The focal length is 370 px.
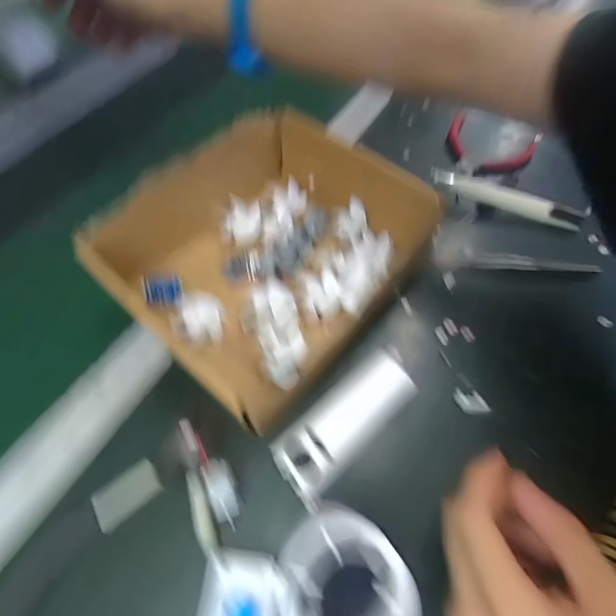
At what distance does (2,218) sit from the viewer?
43.8 cm

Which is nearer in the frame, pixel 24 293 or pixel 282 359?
pixel 282 359

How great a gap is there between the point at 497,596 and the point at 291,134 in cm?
34.0

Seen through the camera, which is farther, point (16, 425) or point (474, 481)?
point (16, 425)

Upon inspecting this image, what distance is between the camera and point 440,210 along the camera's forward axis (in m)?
0.277

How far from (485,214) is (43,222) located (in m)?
0.500

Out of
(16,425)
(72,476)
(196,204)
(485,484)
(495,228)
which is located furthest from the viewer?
(16,425)

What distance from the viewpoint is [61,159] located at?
0.429 m

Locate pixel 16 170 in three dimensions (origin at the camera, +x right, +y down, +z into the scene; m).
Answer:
(-0.335, -0.158, 0.428)

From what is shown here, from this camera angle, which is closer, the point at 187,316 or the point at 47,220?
the point at 187,316

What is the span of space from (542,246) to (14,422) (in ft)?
1.979

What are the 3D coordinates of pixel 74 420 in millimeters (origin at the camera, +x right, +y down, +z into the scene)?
(-167, 81, 266)

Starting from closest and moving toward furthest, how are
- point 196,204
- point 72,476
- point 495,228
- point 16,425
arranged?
point 72,476 < point 196,204 < point 495,228 < point 16,425

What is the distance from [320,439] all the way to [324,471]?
0.019 meters

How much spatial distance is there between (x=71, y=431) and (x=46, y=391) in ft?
0.826

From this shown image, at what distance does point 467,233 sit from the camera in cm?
37.0

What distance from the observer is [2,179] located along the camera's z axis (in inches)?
16.84

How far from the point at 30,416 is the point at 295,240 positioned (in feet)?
1.284

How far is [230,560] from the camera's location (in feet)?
0.649

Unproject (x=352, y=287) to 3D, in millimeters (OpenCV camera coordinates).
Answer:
(36, -17, 300)

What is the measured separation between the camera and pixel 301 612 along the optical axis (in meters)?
0.168

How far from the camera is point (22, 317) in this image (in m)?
0.459

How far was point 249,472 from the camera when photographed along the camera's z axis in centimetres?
28.8
